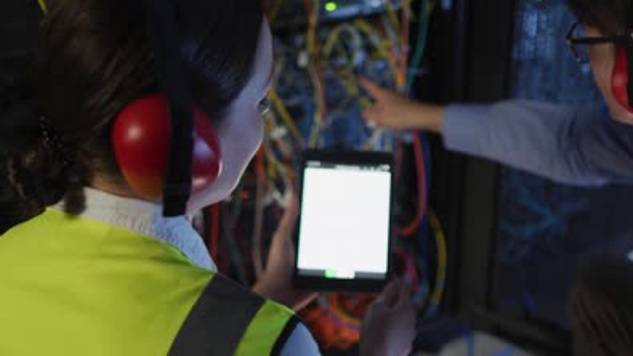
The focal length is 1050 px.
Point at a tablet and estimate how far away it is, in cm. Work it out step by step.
Location: (343, 222)
Edge pixels: (340, 289), (348, 153)
Apparent size = sqrt((348 - 340)^2 + (289 - 153)^2) = 136 px
True size: about 17.3 cm
Depth = focal length * true size / apparent size = 1050 * 17.3 / 136 = 133.6 cm
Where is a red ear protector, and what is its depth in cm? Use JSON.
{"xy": [165, 117], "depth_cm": 90.4}
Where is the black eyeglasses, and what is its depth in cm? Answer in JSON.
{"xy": [587, 40], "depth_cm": 118.0}
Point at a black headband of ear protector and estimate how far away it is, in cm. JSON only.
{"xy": [169, 82], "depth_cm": 89.5}
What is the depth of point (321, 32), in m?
1.54
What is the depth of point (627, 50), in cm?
111.2
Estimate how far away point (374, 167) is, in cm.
134.5
